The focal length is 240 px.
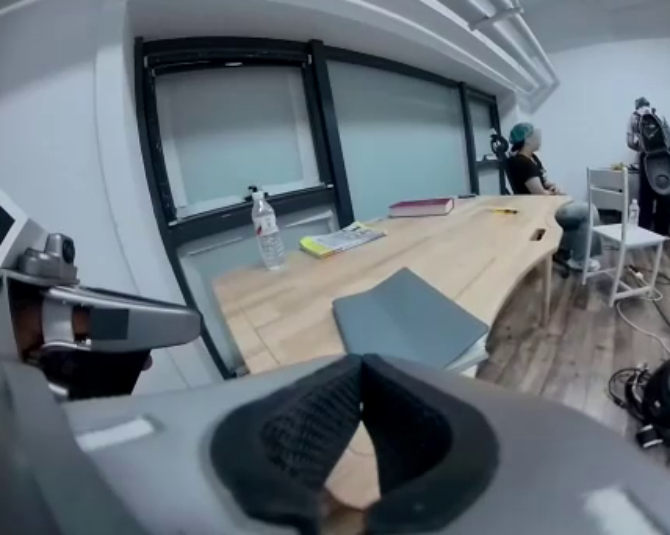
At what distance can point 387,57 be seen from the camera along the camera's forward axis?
1278mm

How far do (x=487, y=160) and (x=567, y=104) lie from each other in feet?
5.967

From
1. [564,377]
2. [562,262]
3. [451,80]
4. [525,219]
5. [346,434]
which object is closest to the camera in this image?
[346,434]

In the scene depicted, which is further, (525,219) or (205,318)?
(205,318)

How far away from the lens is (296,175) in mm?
1247

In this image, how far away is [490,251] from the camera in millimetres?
491

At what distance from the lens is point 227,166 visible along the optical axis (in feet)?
3.460

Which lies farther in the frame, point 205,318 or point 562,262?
point 562,262

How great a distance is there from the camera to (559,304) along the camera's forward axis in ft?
3.804

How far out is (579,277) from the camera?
4.239 ft

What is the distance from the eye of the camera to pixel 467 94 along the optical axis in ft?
6.085

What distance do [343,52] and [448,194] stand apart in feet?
4.938

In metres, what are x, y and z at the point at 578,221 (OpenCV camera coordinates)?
(1.766, -0.293, 1.182)

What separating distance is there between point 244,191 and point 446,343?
1.151m

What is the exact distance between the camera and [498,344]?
1.096m

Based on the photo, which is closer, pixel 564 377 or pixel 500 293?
pixel 500 293

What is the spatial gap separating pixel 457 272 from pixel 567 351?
1.107 metres

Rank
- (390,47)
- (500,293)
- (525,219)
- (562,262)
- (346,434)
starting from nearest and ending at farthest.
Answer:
(346,434) < (500,293) < (525,219) < (390,47) < (562,262)

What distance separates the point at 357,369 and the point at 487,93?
3.501 m

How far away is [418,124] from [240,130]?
1404 mm

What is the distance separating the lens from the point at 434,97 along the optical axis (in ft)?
5.556

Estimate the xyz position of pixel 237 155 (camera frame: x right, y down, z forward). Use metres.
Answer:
(-0.496, -0.539, 1.061)

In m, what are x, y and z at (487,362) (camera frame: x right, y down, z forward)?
(0.757, 0.503, 1.028)
